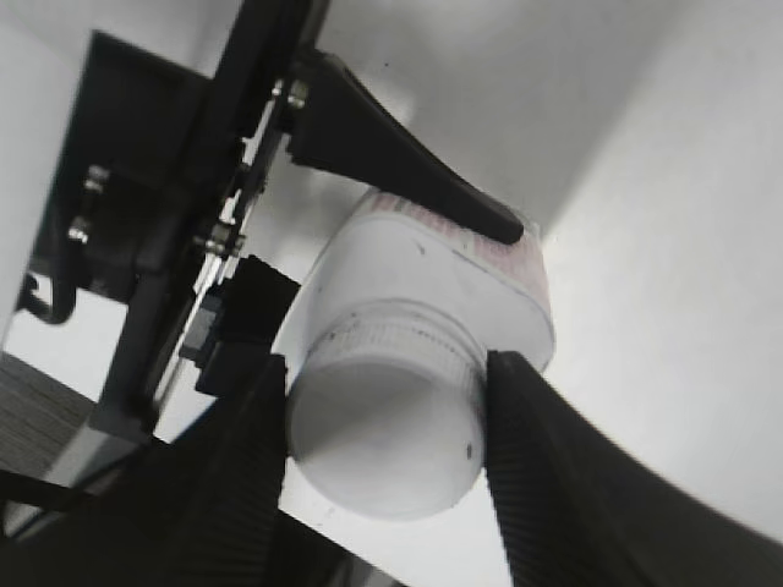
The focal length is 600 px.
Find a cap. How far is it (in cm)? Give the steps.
Position in the image: (384, 429)
Edges: (385, 305), (385, 517)
Apparent size = 517 - 305 = 212 px
Physical size ≈ 4.0 cm
Distance = focal length * physical size / apparent size = 600 * 4.0 / 212 = 11.3 cm
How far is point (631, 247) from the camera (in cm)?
21.5
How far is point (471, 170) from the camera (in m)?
0.216
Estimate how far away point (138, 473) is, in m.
0.076
